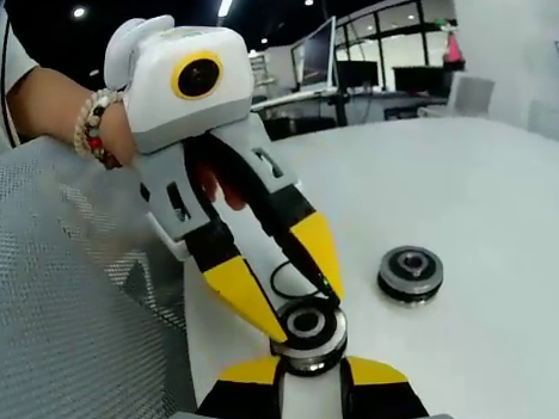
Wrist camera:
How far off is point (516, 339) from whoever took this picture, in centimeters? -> approx. 8.2 centimeters
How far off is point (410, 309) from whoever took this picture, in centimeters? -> approx. 13.0 centimeters
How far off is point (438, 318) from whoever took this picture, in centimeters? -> approx. 11.8 centimeters
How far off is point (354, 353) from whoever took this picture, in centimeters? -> approx. 11.4 centimeters
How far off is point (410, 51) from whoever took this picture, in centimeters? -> approx. 265.9 centimeters
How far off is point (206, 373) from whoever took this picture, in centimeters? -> approx. 11.9 centimeters
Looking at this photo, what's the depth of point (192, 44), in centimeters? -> approx. 9.9 centimeters
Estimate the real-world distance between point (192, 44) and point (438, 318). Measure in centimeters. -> approx. 20.0 centimeters
